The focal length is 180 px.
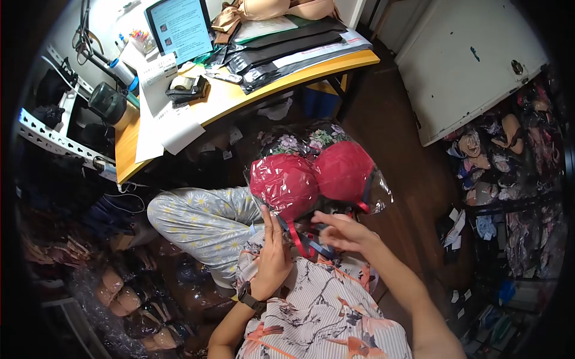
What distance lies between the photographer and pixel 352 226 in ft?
1.057

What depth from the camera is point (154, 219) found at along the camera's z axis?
37.0 cm

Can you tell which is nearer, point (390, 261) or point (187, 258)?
point (390, 261)

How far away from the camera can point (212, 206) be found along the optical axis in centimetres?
44.0

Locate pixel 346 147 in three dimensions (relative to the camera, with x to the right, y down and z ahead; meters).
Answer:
(0.131, -0.085, 0.445)

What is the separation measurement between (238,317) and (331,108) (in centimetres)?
91.6

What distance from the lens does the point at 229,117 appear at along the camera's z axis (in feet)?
3.173

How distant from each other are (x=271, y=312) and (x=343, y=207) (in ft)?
0.959

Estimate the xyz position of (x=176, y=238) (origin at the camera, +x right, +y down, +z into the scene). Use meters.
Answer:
(-0.305, 0.148, 0.388)

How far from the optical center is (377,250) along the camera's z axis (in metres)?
0.316

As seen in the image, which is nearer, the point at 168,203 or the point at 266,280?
the point at 266,280

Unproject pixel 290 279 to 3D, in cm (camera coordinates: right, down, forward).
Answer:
(-0.8, 20.2, 34.3)

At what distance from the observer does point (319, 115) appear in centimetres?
90.4

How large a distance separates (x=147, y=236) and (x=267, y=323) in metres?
0.947

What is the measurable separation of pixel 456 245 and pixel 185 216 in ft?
5.311

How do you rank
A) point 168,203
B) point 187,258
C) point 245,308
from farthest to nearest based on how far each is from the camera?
point 187,258 > point 168,203 > point 245,308

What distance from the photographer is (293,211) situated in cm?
37.3

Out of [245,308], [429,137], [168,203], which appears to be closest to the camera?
[245,308]

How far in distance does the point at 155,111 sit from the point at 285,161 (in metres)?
0.359

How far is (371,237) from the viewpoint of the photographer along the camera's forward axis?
1.044 feet

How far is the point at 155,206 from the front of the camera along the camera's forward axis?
37.5 centimetres

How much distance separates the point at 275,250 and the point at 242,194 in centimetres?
21.4
